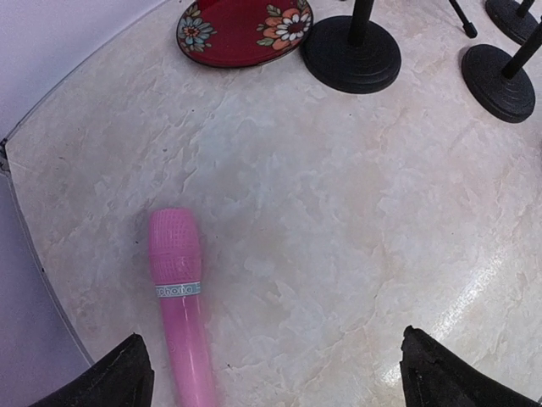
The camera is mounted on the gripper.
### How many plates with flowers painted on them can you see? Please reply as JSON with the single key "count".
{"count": 1}

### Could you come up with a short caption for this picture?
Toy-like microphone and floral plate on a marbled surface

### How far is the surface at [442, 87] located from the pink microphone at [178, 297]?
About 33.9 centimetres

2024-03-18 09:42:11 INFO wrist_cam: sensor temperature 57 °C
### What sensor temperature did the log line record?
57 °C

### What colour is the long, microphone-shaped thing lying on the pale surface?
Pink

